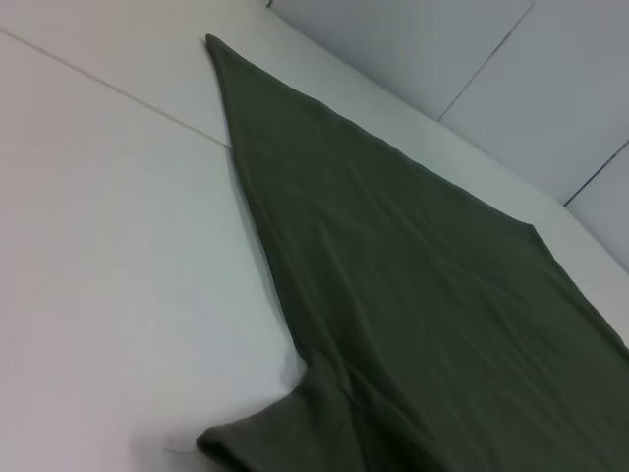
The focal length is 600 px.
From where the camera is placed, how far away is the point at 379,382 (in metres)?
0.29

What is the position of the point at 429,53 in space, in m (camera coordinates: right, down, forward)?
(0.206, -0.316, 1.020)

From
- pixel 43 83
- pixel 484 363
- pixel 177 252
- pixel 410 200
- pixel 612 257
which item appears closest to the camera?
pixel 177 252

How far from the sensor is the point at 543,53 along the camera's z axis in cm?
106.4

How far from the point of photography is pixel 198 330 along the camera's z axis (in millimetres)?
258

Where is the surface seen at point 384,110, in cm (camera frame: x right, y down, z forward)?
(11.2, -18.9, 87.7)

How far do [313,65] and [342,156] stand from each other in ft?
0.97

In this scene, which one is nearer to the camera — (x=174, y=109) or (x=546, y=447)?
(x=546, y=447)

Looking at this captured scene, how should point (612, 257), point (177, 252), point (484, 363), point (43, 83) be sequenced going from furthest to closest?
point (612, 257), point (484, 363), point (43, 83), point (177, 252)

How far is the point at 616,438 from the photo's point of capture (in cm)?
44.9

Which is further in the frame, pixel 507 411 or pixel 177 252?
pixel 507 411

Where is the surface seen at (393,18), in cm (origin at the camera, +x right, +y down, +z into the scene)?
(13.8, -35.8, 97.2)

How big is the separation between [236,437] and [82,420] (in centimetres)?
5.8

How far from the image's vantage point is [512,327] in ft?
1.62

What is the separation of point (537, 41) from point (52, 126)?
0.95 metres

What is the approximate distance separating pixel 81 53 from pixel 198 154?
0.10 m

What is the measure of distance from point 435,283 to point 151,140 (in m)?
0.24

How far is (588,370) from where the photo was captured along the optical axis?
0.53 m

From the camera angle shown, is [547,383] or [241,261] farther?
[547,383]

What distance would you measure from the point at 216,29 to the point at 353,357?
473 millimetres

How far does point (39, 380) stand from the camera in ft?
0.64

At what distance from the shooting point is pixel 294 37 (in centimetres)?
88.1

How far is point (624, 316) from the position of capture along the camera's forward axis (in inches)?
31.91
